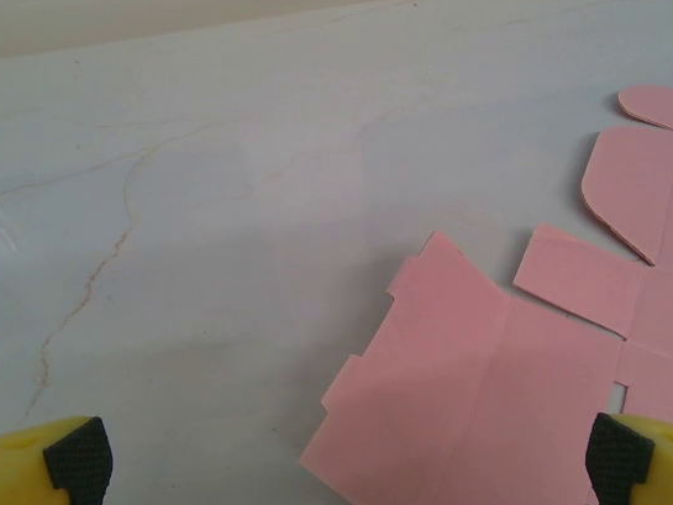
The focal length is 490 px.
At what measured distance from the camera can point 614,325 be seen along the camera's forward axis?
0.595 feet

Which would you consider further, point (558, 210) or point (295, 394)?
point (558, 210)

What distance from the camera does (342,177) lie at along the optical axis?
0.25m

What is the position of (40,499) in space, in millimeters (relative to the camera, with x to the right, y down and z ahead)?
(-46, 39, 75)

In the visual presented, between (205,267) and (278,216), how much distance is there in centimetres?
4.3

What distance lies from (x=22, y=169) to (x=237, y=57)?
159 mm

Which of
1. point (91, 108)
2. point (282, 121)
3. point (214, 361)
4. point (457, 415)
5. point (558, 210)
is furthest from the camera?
point (91, 108)

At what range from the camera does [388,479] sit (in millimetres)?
147

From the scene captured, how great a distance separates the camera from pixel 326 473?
142 millimetres

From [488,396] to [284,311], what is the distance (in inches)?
3.35

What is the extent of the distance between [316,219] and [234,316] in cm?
6.3

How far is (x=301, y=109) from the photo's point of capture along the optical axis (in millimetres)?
297

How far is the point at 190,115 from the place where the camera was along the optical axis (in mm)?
305

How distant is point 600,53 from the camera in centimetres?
30.8

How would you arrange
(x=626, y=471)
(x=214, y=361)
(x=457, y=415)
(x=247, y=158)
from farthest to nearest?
1. (x=247, y=158)
2. (x=214, y=361)
3. (x=457, y=415)
4. (x=626, y=471)

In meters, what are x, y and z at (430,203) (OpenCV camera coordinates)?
(0.045, -0.024, 0.234)

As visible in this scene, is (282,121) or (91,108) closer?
(282,121)

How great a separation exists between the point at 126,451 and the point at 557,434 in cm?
14.7

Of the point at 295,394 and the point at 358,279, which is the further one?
the point at 358,279

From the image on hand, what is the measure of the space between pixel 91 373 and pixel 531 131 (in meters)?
0.24

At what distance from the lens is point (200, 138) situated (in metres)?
0.29

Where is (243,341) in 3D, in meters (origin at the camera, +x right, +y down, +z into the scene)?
(-0.037, 0.035, 0.192)

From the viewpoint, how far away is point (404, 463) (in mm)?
152
